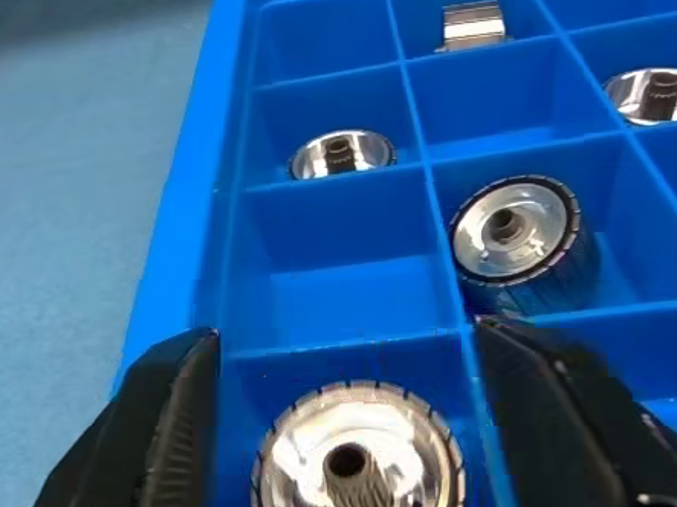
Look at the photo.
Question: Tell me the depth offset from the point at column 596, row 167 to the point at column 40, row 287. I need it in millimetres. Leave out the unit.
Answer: 46

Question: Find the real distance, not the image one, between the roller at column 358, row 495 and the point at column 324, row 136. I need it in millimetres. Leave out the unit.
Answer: 118

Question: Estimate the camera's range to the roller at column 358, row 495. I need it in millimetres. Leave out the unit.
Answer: 111

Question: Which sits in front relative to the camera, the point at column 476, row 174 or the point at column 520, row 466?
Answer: point at column 520, row 466

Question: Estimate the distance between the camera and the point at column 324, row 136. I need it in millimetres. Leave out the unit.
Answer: 195

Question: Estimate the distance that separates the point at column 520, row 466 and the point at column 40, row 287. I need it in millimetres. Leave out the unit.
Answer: 184

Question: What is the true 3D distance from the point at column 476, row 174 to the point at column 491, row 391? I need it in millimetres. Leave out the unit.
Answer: 75

